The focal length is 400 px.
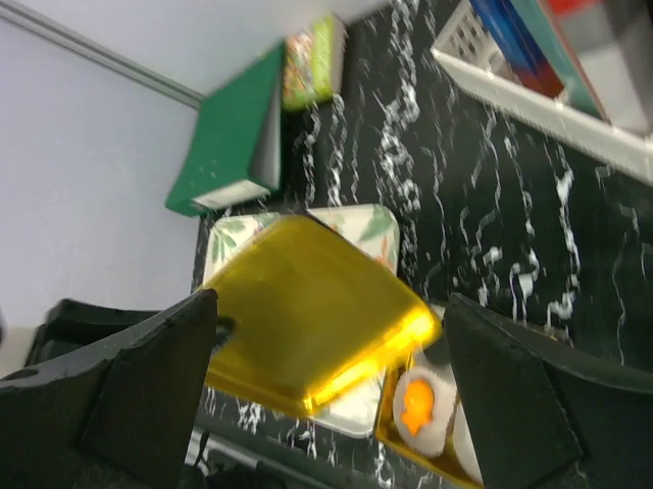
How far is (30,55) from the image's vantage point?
0.71 m

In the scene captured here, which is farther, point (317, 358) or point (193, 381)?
point (317, 358)

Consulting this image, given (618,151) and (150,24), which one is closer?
(618,151)

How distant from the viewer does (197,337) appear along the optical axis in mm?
129

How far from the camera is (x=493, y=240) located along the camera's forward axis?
0.46m

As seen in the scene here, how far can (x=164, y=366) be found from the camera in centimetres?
10.4

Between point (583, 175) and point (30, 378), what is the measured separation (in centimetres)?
47.0

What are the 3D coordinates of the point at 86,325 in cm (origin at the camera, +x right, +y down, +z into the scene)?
(-17.6, 5.5, 28.4)

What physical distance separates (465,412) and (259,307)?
19.5 centimetres

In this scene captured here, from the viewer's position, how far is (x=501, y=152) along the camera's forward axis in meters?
0.47

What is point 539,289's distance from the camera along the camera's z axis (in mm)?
416

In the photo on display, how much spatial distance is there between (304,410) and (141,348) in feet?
0.97

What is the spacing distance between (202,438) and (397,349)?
0.59 m

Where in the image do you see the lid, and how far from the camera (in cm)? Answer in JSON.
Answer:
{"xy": [306, 317], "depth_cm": 30.6}

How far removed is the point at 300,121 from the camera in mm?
714

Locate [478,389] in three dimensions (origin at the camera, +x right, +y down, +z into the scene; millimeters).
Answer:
(42, 40, 113)

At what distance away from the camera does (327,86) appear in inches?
25.50

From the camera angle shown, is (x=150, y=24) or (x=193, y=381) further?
(x=150, y=24)
